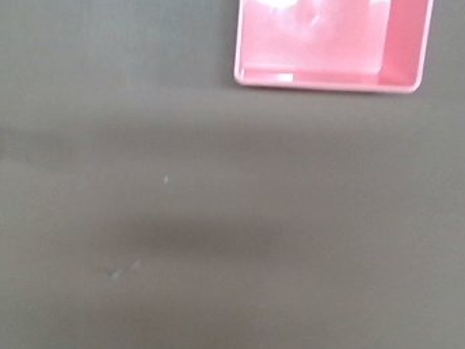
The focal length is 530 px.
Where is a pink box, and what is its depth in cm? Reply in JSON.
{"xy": [336, 10], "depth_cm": 45.5}
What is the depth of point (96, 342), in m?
0.554
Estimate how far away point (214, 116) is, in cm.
48.4
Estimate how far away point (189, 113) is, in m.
0.484
